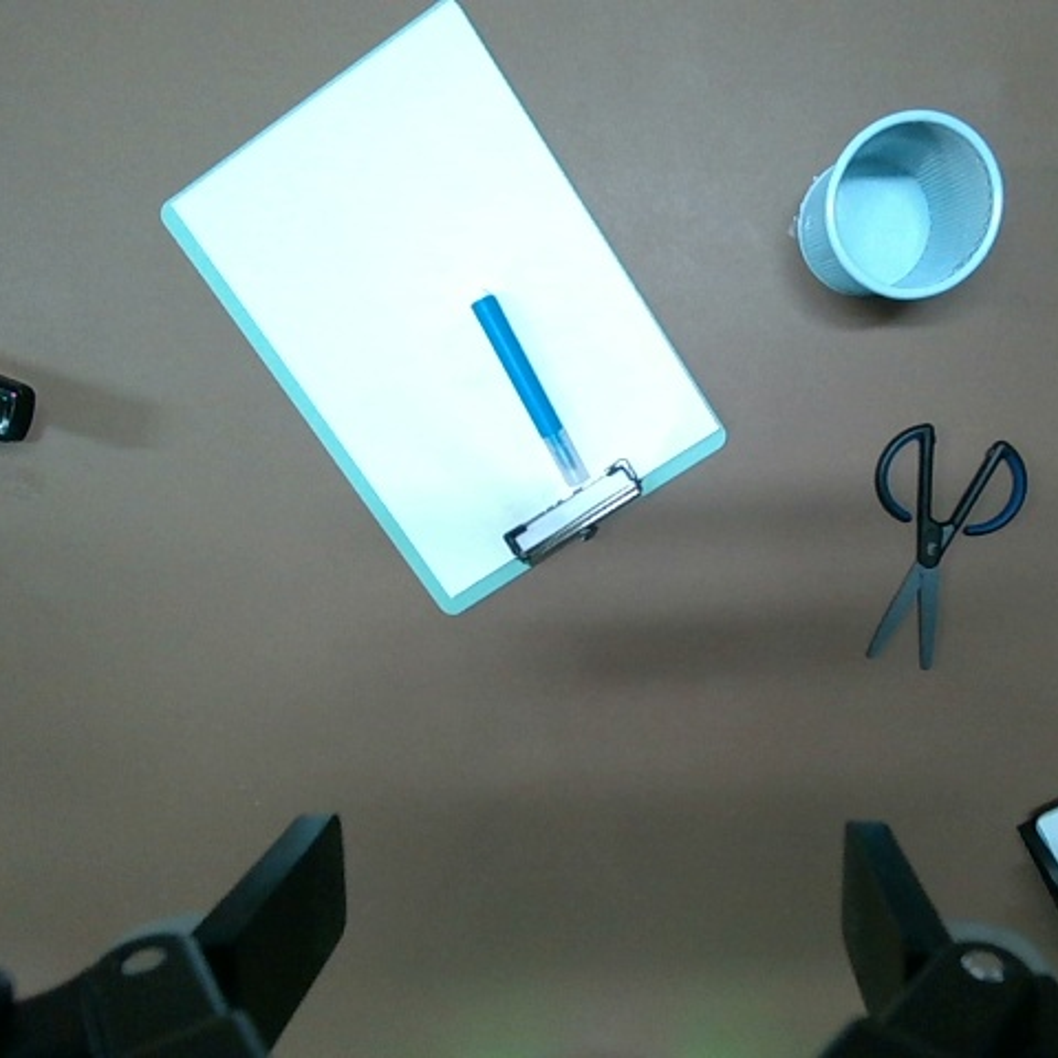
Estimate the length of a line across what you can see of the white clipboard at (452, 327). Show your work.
True size ≈ 28.1 cm
Edge pixels: (303, 102), (564, 494)
Size in the image = √((564 - 303)² + (494 - 102)²) = 471 px
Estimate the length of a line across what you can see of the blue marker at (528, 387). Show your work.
True size ≈ 12.8 cm
Edge pixels: (481, 298), (580, 483)
Size in the image = √((580 - 481)² + (483 - 298)²) = 210 px
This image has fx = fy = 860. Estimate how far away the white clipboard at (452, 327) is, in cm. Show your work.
Depth = focal length · true size / size in the image = 860 · 28.1 / 471 = 51.3 cm
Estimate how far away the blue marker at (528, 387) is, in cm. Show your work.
Depth = focal length · true size / size in the image = 860 · 12.8 / 210 = 52.4 cm
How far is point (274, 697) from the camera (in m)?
0.58
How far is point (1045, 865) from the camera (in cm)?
58.1
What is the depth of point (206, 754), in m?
0.59
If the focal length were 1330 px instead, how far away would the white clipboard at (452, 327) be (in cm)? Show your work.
Depth = focal length · true size / size in the image = 1330 · 28.1 / 471 = 79.3 cm
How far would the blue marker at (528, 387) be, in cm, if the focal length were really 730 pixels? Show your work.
Depth = focal length · true size / size in the image = 730 · 12.8 / 210 = 44.5 cm
